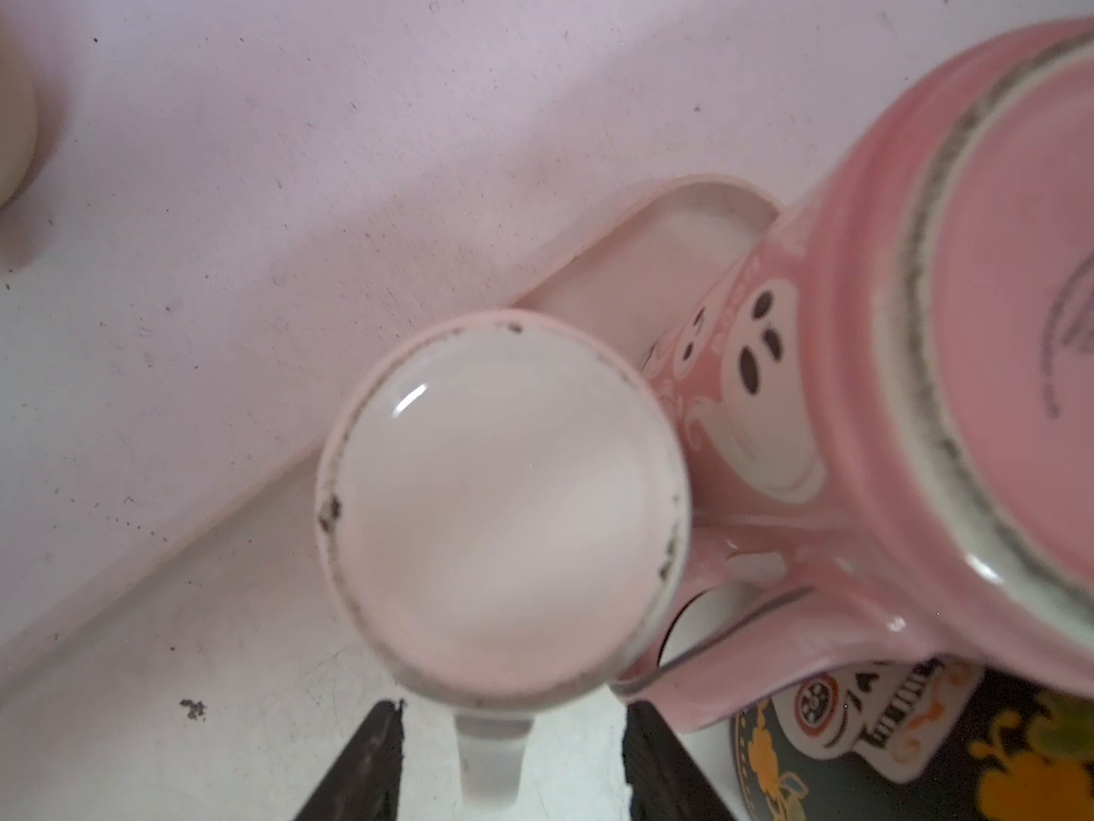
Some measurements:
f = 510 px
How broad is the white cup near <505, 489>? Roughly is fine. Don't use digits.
five centimetres
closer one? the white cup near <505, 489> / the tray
the white cup
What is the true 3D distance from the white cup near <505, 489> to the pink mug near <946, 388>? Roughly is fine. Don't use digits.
six centimetres
